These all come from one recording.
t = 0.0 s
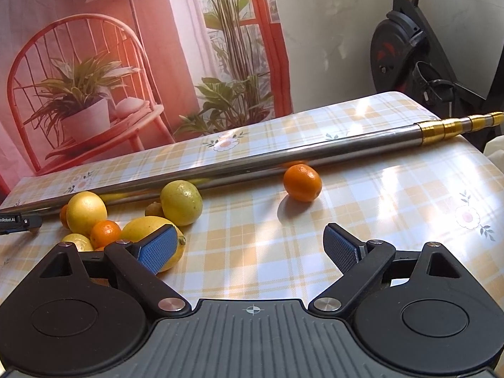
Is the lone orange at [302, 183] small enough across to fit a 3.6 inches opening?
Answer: yes
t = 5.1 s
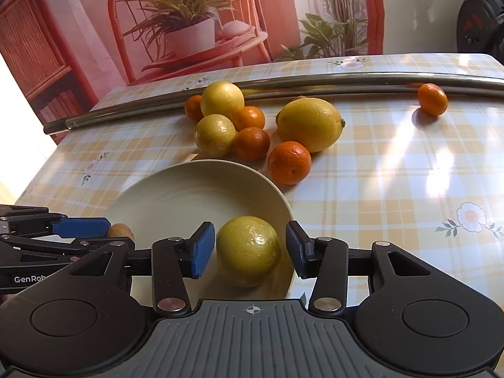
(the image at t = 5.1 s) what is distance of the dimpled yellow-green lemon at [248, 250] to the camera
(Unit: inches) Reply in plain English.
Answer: About 4.9 inches from the camera.
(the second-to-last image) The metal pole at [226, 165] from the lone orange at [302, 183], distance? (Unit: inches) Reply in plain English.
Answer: Approximately 3.7 inches.
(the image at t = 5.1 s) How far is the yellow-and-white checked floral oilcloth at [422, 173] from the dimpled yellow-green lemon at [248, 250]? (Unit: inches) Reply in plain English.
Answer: That's roughly 7.3 inches.
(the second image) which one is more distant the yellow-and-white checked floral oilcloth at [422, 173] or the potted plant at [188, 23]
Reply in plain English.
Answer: The potted plant, I'd say.
